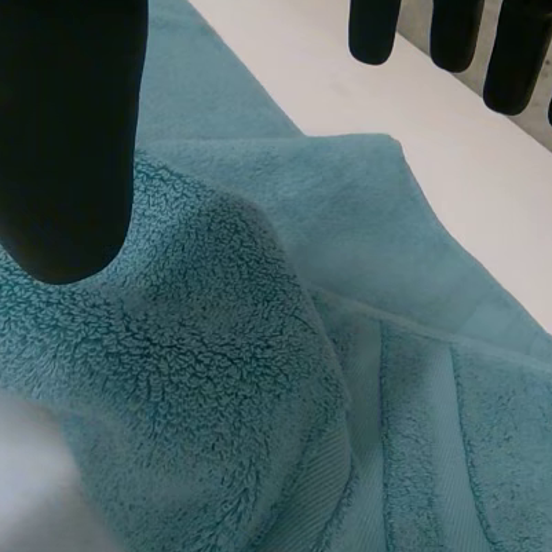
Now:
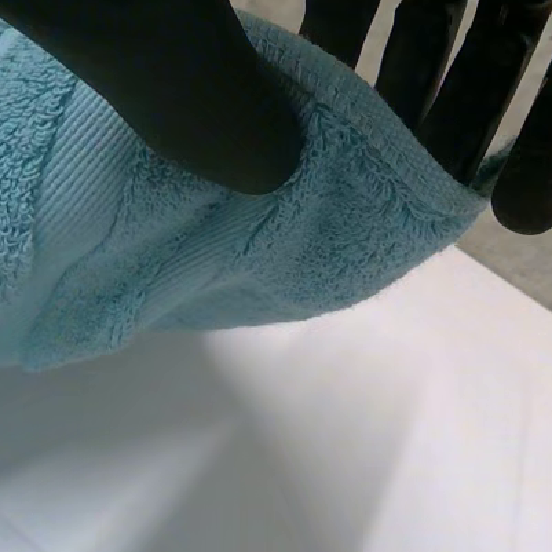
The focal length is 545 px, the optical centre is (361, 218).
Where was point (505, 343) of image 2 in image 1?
out of view
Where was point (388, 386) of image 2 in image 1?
out of view
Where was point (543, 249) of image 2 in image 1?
out of view
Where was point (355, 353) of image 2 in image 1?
out of view
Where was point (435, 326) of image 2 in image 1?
out of view
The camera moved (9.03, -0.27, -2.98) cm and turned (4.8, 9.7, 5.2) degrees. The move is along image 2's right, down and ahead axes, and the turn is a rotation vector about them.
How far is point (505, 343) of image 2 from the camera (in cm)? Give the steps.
Same point in image 1: out of view, so can't triangulate
Depth ≈ 54.1 cm
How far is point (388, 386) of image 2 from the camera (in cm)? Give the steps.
Same point in image 1: out of view, so can't triangulate
Depth ≈ 38.8 cm
